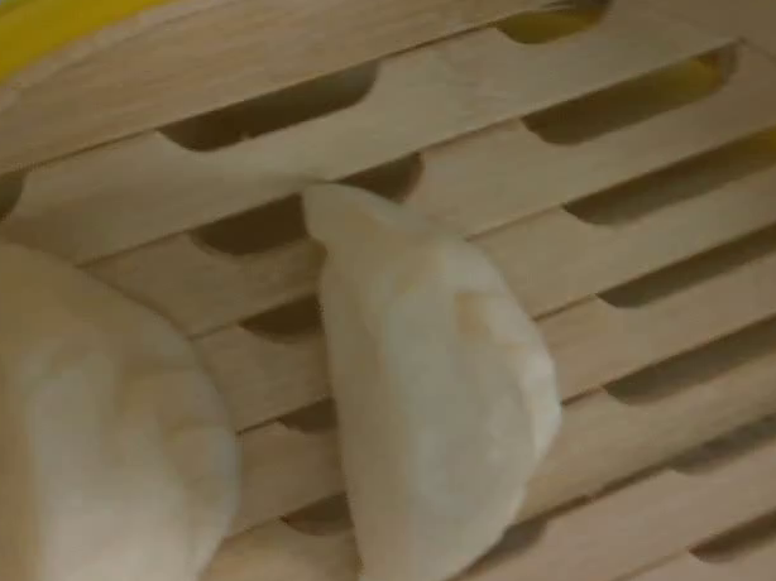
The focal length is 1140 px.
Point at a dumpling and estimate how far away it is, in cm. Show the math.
Location: (441, 374)
Endpoints: (419, 216), (468, 565)
Apparent span = √((468 - 419)² + (565 - 216)²) = 352 px
True span ≈ 4.6 cm
Depth = focal length · true span / apparent span = 1140 · 4.6 / 352 = 14.9 cm
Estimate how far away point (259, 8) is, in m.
0.153
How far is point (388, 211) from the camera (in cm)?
15.5
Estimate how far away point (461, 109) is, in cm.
16.3
